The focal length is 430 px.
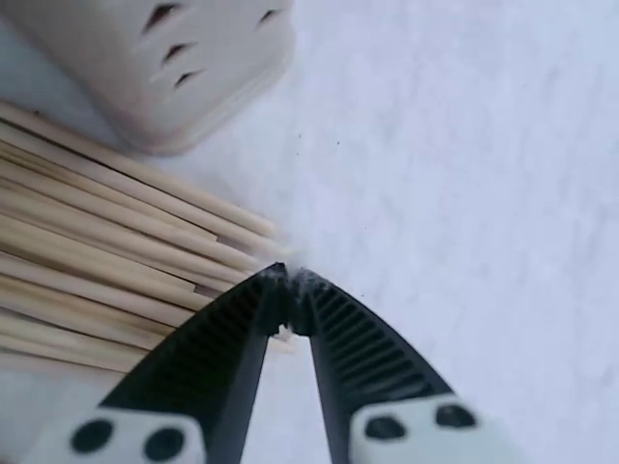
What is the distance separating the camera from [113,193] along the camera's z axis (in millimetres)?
149

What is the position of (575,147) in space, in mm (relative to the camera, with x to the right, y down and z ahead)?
(105, -35, 178)

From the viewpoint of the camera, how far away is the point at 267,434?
161 mm

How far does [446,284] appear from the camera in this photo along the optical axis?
0.168 meters

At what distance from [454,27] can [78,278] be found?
167 mm

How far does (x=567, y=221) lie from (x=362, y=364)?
0.409 feet

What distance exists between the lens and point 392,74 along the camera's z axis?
17.0 centimetres

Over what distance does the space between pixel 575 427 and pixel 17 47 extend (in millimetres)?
253

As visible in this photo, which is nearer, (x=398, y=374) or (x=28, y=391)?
(x=398, y=374)

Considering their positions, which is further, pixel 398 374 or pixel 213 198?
pixel 213 198

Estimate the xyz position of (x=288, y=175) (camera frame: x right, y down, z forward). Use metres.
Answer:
(-0.011, -0.021, 0.162)

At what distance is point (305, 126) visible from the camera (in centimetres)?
16.4

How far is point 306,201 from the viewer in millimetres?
162

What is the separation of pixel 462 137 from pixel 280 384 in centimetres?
11.8

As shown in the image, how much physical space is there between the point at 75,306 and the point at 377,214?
110mm

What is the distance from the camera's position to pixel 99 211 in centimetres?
14.7

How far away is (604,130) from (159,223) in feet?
0.591

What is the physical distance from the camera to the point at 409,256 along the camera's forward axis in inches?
6.56

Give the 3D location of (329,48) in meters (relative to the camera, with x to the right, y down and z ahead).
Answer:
(0.004, -0.070, 0.167)

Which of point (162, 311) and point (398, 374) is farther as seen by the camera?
point (162, 311)

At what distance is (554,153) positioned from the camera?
0.580 feet
